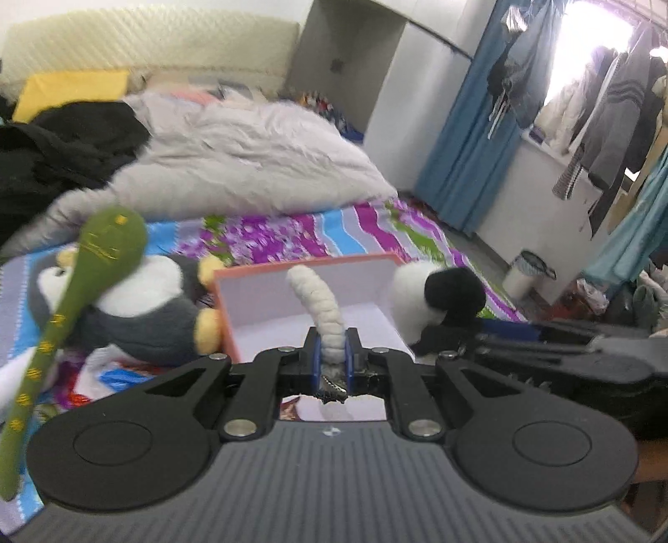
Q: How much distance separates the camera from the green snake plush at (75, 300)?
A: around 27.7 cm
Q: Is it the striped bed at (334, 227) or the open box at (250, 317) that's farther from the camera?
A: the striped bed
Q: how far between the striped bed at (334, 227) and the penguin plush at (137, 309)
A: around 50.2 cm
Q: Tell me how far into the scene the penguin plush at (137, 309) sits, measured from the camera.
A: around 31.6 cm
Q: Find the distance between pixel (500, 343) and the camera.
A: around 13.8 cm
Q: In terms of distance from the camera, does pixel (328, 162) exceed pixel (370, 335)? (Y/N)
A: Y
